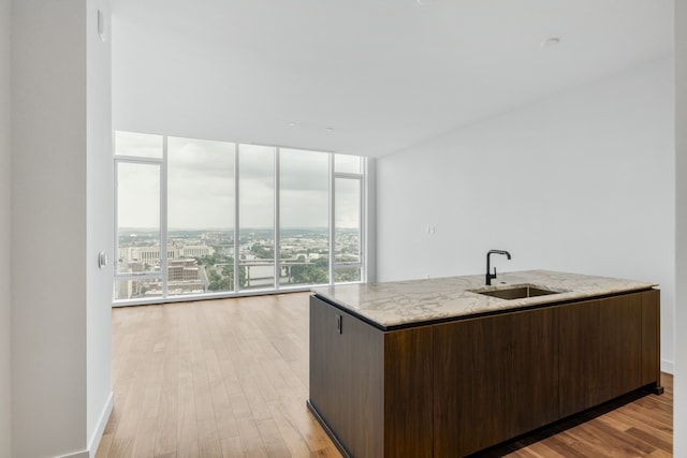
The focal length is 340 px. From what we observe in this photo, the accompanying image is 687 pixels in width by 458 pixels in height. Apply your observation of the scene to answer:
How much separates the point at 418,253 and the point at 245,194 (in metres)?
3.30

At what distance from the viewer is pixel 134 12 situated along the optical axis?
7.45ft

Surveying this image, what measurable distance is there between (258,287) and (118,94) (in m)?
3.78

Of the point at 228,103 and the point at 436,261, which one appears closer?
the point at 228,103

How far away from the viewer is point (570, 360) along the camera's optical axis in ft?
6.70

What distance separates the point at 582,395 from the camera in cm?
211

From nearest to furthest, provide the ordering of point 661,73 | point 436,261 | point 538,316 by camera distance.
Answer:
point 538,316, point 661,73, point 436,261

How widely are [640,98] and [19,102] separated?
177 inches

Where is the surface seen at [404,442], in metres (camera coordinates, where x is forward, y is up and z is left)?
(1.50, -0.94, -0.27)

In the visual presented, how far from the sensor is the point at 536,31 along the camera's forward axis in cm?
252

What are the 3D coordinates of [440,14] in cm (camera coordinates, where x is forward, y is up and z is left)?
(231, 146, -66)

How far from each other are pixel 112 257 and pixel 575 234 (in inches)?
167

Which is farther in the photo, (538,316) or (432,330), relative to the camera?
(538,316)

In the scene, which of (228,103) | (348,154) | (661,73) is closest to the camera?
(661,73)

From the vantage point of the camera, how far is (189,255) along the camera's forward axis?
231 inches

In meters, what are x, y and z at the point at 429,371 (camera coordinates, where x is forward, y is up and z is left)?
(1.57, -0.66, -0.40)

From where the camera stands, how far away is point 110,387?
234cm

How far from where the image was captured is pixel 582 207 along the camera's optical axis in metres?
3.51

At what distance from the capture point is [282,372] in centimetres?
294

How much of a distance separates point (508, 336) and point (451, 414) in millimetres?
506

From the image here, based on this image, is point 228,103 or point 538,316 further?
point 228,103

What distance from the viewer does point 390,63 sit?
301 cm

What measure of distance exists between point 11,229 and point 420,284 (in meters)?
2.24
